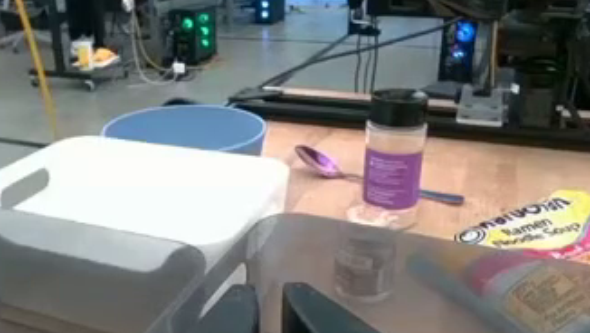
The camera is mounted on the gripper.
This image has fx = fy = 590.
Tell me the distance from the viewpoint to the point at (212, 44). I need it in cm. 498.9 cm.
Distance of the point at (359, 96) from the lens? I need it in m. 0.860 m.
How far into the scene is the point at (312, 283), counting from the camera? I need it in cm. 34.4 cm.
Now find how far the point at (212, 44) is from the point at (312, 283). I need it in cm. 482.7 cm.
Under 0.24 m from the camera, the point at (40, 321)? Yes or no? No.
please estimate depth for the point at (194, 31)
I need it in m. 4.819 m.
